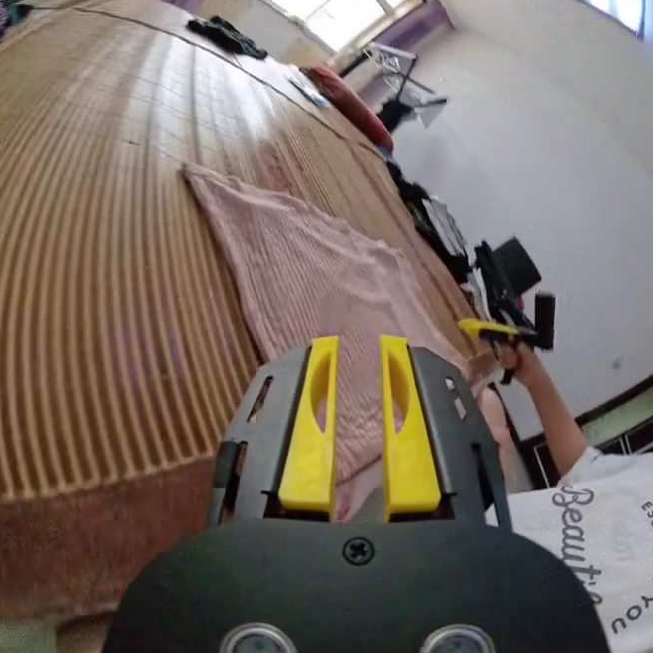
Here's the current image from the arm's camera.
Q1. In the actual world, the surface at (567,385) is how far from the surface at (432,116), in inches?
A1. 155.4 in.

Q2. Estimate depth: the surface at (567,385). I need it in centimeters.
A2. 258.4 cm.

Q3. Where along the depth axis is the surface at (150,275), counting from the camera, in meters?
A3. 0.259 m.

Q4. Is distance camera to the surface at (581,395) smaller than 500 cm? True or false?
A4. True.

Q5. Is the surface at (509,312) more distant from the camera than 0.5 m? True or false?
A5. True.

